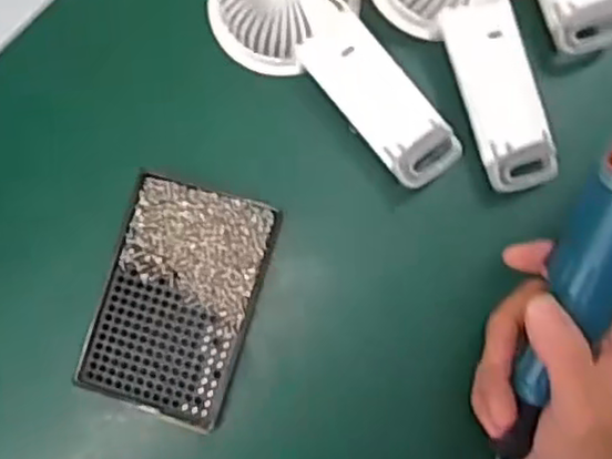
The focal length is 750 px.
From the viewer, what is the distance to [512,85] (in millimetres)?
453

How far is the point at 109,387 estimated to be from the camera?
41.6 centimetres

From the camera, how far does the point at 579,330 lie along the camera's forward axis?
370 mm

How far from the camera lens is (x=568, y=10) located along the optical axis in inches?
18.20

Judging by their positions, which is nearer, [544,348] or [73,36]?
[544,348]

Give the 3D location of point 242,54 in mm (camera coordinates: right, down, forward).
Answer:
(-41, -104, 460)

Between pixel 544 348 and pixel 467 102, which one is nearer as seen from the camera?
pixel 544 348

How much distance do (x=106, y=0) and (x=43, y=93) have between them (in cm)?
7.3

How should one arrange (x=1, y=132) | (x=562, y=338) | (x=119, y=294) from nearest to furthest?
(x=562, y=338)
(x=119, y=294)
(x=1, y=132)

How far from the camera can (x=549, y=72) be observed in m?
0.49

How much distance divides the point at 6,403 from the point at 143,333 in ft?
0.44

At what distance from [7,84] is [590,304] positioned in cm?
36.3

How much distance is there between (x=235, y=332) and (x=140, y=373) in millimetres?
61

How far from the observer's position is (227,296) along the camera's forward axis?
1.413 feet

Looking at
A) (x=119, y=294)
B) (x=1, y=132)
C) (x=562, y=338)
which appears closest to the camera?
(x=562, y=338)

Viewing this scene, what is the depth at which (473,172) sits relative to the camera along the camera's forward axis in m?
0.46

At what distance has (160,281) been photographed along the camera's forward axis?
1.416ft

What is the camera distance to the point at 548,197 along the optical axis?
0.47 metres

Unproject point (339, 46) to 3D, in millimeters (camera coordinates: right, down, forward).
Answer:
(16, -103, 445)

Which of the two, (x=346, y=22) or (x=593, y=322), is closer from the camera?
(x=593, y=322)

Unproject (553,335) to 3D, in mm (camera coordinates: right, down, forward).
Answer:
(111, 50, 366)

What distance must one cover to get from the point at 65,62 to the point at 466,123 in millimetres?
253

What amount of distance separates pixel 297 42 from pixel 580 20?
0.16 metres
